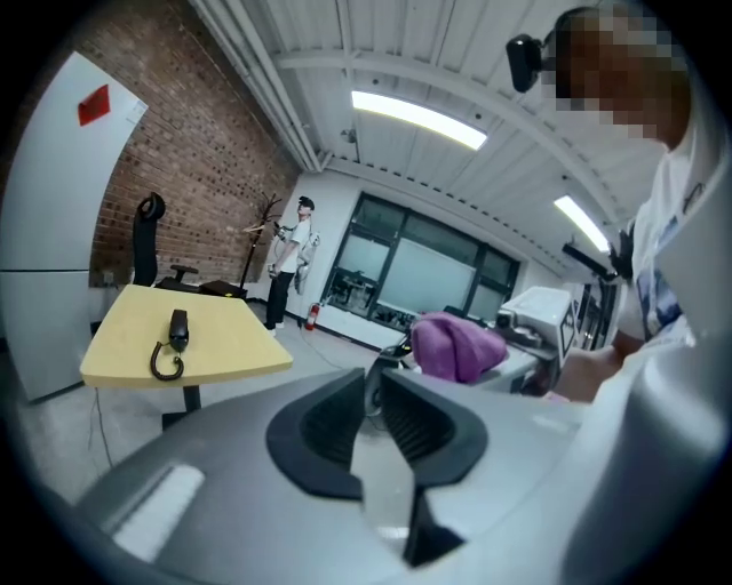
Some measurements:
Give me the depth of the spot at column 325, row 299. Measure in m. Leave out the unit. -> 2.939
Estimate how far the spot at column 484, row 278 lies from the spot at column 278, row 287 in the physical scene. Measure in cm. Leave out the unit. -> 350.4
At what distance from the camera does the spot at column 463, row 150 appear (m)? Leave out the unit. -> 1.492
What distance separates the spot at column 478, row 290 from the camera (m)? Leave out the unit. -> 3.025
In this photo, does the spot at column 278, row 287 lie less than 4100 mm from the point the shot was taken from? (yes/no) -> yes
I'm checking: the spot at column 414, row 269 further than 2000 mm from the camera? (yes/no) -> yes
